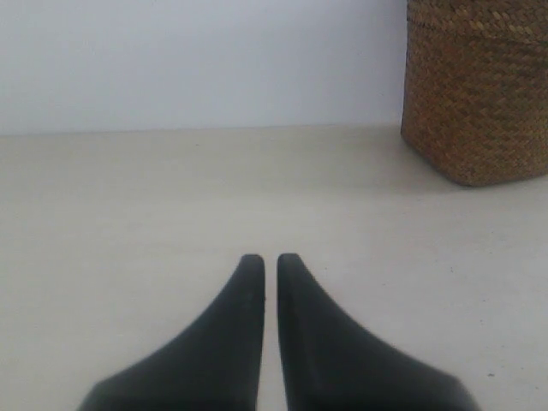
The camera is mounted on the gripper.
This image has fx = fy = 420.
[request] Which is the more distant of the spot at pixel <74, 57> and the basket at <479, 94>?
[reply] The spot at pixel <74, 57> sits farther back.
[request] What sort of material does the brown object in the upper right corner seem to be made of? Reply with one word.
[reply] Wicker
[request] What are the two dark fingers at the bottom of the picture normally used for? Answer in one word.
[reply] Gripping
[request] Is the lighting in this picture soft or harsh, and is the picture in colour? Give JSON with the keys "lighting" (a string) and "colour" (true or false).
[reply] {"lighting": "soft", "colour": true}
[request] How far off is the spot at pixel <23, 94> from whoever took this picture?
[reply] Depth: 641 mm.
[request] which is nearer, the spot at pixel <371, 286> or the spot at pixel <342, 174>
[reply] The spot at pixel <371, 286> is nearer the lens.
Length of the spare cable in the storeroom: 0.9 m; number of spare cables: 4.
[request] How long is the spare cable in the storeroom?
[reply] The spare cable in the storeroom is 0.9 m long.
